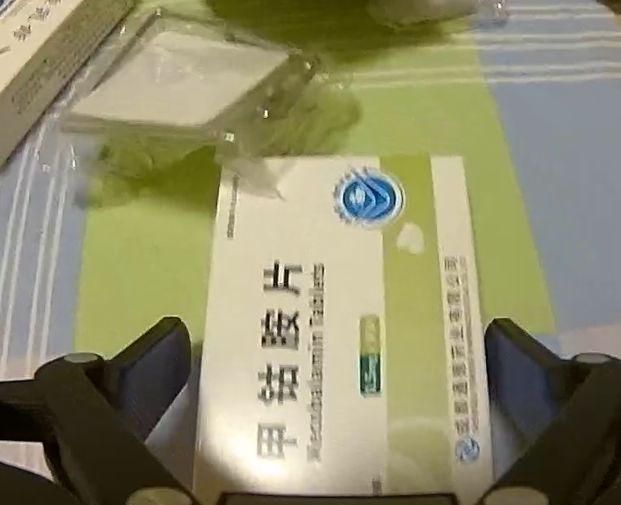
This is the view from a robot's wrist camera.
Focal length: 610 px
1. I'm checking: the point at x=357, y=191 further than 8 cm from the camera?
yes
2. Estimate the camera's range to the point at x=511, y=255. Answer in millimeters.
183 mm
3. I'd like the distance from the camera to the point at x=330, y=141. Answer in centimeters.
20.7 cm
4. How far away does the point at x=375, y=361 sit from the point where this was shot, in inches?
5.5 in
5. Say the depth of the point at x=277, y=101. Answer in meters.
0.182 m
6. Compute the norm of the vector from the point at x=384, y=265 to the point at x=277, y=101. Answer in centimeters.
6.6 cm
